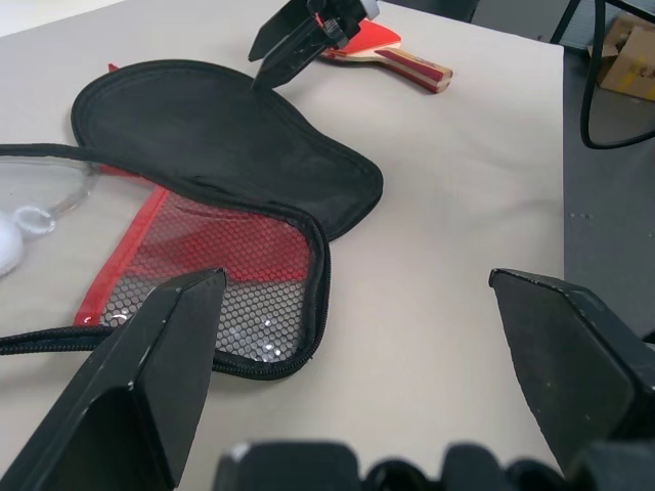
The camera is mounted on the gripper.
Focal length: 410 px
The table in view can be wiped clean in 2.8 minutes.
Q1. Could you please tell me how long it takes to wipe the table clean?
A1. 2.8 minutes

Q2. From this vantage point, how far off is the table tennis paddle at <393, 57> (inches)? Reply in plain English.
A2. The table tennis paddle at <393, 57> appears at a camera distance of 19.1 inches.

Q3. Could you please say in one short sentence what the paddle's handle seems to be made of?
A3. The handle seems to be made of wood.

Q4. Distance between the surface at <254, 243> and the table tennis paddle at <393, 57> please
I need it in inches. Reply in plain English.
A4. Going straight from the surface at <254, 243> to the table tennis paddle at <393, 57> covers 13.7 inches.

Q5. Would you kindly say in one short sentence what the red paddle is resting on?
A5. The red paddle is resting on the white table.

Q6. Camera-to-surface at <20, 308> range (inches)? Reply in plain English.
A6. Along the camera's viewing axis, the surface at <20, 308> is 8.4 inches out.

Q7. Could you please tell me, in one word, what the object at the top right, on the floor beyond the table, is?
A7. Box

